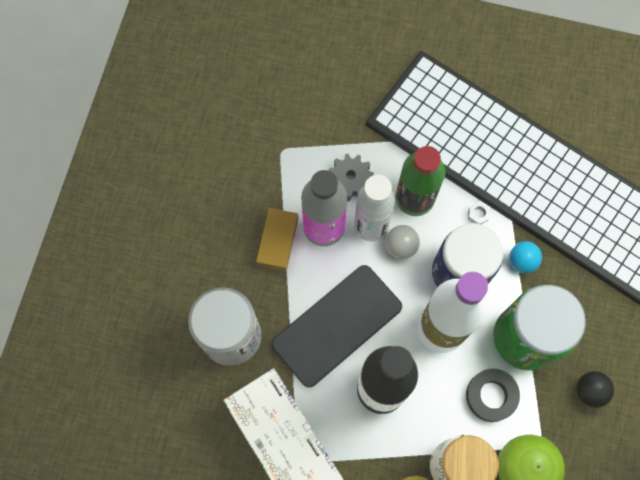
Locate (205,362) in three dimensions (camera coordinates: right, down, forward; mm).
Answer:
(-140, 150, 1046)

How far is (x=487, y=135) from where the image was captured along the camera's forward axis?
3.653 ft

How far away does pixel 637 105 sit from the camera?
44.87 inches

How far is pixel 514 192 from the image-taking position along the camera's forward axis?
1088 mm

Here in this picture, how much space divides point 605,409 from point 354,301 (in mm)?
328

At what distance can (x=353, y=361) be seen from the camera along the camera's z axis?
1.044m

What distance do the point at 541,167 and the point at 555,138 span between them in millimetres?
47

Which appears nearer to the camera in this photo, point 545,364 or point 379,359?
point 379,359

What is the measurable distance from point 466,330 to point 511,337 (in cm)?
7.8

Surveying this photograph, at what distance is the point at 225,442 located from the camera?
1.019 m

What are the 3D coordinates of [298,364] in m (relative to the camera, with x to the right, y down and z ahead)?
(-0.026, 0.151, 1.035)

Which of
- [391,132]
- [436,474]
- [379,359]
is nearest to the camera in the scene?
[379,359]

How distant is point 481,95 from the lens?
113.0 centimetres

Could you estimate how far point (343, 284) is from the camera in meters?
1.062

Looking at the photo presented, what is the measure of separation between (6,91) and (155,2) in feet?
3.524

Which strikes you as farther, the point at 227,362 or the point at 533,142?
the point at 533,142

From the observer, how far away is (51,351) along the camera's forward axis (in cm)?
105.1
